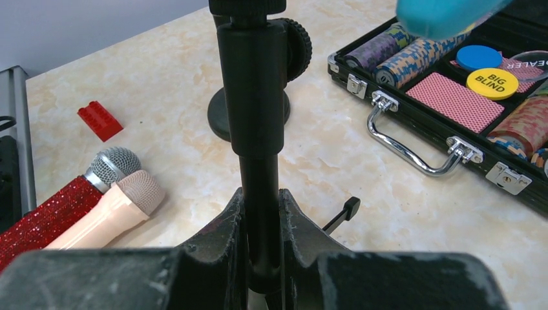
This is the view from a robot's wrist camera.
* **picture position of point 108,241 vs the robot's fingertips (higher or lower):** lower
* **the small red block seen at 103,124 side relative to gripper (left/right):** left
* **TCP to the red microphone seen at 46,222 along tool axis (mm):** 44
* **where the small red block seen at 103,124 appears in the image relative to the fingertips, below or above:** above
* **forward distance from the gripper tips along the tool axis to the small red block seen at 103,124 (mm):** 194
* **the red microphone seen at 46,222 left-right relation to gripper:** left
